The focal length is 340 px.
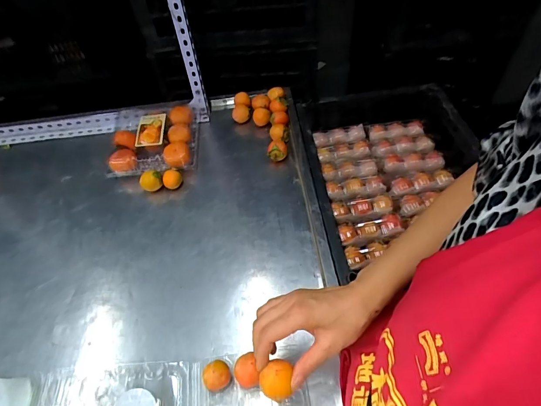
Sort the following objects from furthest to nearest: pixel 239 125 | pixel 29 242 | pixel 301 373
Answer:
pixel 239 125 > pixel 29 242 > pixel 301 373

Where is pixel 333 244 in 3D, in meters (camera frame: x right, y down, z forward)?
(0.102, 0.068, 0.556)

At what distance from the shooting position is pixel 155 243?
67.4 centimetres

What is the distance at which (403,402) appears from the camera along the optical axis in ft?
0.82

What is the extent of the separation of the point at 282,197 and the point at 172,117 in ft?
1.16

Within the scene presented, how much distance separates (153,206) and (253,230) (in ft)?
0.76

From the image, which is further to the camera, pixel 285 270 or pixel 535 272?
pixel 285 270

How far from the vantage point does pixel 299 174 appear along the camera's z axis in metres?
0.73

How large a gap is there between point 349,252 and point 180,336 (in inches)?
12.80

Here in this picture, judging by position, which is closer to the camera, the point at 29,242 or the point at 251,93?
the point at 29,242

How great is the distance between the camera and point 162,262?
64.4 centimetres

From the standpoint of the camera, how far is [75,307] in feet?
1.99

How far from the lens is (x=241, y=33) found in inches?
36.21

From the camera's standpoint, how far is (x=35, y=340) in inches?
22.69

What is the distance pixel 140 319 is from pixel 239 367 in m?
0.21

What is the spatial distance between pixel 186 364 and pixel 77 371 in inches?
6.95

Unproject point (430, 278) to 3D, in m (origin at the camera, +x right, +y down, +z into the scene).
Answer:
(0.123, 0.058, 0.263)

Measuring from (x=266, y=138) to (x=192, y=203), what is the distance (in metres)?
0.25

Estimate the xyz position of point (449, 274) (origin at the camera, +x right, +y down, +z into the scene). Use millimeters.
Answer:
(126, 50, 241)

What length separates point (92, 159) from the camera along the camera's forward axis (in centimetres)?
84.5

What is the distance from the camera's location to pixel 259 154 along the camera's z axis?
79.2cm

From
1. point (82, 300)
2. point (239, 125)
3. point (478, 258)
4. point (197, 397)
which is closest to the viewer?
point (478, 258)

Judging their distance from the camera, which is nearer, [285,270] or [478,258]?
[478,258]
